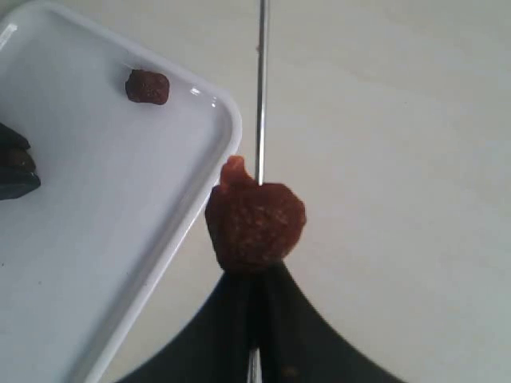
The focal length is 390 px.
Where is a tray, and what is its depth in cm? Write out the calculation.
Position in the image: (128, 171)
Edge pixels: (120, 37), (120, 343)
Size in pixels = 343 - 37 = 306 px
Real size: about 19.0 cm
Distance = focal length * real size / size in pixels = 390 * 19.0 / 306 = 24.2 cm
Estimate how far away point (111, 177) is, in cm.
24.7
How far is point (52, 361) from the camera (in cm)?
23.1
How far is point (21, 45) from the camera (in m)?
0.274
